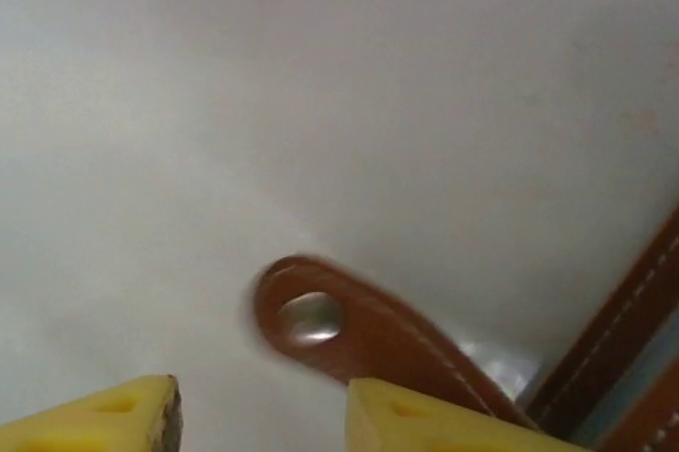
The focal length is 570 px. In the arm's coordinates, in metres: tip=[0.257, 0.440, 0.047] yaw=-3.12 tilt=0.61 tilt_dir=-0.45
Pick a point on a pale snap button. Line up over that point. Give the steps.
Pale snap button: pixel (311, 316)
Spot straight below the gripper: (312, 361)
Offset right in the image: about -0.001 m
Offset up in the image: about 0.008 m
Image right, in the arm's axes = (cos(yaw), sin(yaw)) = (cos(-3.12), sin(-3.12)) = (-1.000, -0.022)
Image up, in the arm's axes = (-sin(yaw), cos(yaw)) = (0.022, -1.000)
Move = offset right * image right + offset up * image up = -0.001 * (-1.000, -0.022) + 0.008 * (0.022, -1.000) = (0.001, -0.008) m
Target = tip + move = (0.257, 0.440) + (0.001, -0.008) = (0.258, 0.432) m
Distance to move = sqrt(0.001^2 + (-0.008)^2) = 0.008 m
Lined up already (within 0.02 m)? 0.008 < 0.02, so yes
